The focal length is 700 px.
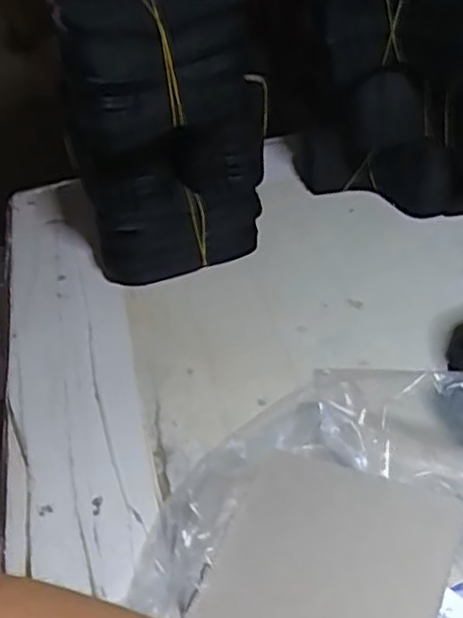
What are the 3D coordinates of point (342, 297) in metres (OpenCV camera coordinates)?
(0.071, -0.007, 0.454)

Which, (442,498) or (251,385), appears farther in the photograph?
(251,385)

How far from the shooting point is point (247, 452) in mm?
330

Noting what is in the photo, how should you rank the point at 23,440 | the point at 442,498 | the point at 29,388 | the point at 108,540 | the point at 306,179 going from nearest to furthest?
1. the point at 442,498
2. the point at 108,540
3. the point at 23,440
4. the point at 29,388
5. the point at 306,179

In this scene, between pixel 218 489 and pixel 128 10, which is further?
pixel 128 10

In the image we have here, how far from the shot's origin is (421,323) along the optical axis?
438 millimetres

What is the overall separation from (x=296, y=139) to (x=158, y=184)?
19.8 cm

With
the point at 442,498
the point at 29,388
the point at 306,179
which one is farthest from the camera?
the point at 306,179

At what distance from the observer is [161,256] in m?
0.473

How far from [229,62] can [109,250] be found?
0.143 metres

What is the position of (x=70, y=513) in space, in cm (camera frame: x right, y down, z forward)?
(-8.2, 10.3, 34.8)

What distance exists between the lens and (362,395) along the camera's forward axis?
1.155ft

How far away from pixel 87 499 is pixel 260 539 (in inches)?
3.87

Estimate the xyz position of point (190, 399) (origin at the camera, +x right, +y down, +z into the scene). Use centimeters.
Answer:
(-2.3, 5.2, 39.7)

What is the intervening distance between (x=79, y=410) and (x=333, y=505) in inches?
6.44

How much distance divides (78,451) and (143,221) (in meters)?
0.157

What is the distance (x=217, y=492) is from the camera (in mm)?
320

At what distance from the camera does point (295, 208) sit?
550mm

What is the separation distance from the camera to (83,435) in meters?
0.381

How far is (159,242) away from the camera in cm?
46.4

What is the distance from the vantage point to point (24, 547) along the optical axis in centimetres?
33.8

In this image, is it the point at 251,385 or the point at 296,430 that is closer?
the point at 296,430

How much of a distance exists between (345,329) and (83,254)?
211mm
